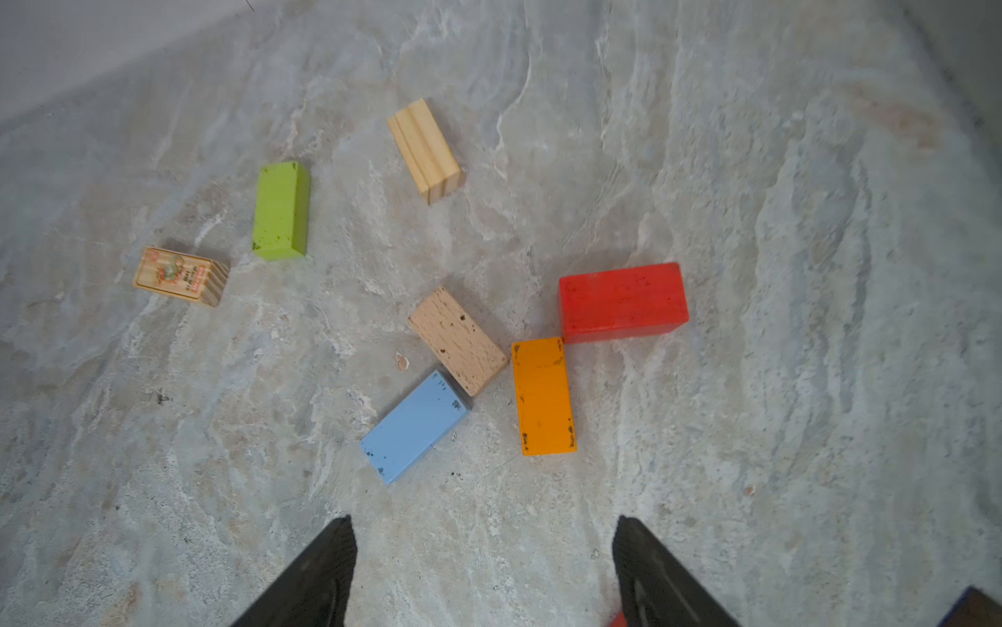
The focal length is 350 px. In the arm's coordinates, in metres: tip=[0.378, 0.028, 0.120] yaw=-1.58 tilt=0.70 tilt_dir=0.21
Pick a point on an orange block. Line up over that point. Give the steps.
Orange block: at (548, 436)
Going straight down, the gripper lands at: (515, 476)
Offset right in the image ≈ 0.019 m
Offset up in the image ≈ 0.020 m
Image right, in the arm's axes = (cos(yaw), sin(yaw)) = (cos(-1.58), sin(-1.58)) = (-0.009, -1.000)
Image up, in the arm's axes = (-sin(yaw), cos(yaw)) = (1.000, -0.009)
Move = offset right × image right + offset up × image up = 0.019 × (-0.009, -1.000) + 0.020 × (1.000, -0.009) = (0.020, -0.019) m
New position = tip + move = (0.378, 0.028) + (0.020, -0.019) = (0.398, 0.009) m
Distance to move = √(0.020² + (-0.019)²) = 0.028 m
Lined up to begin with (within 0.02 m)? 0.028 ≥ 0.02, so no
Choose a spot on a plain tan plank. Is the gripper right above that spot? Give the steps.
Plain tan plank: at (454, 336)
Going straight down, the gripper lands at: (515, 476)
Offset right in the image ≈ -0.033 m
Offset up in the image ≈ 0.074 m
Image right, in the arm's axes = (cos(yaw), sin(yaw)) = (cos(-1.58), sin(-1.58)) = (-0.009, -1.000)
Image up, in the arm's axes = (-sin(yaw), cos(yaw)) = (1.000, -0.009)
Move = offset right × image right + offset up × image up = -0.033 × (-0.009, -1.000) + 0.074 × (1.000, -0.009) = (0.074, 0.032) m
New position = tip + move = (0.378, 0.028) + (0.074, 0.032) = (0.452, 0.060) m
Distance to move = √(0.074² + 0.032²) = 0.081 m
Lined up (within 0.02 m)? 0.081 ≥ 0.02, so no
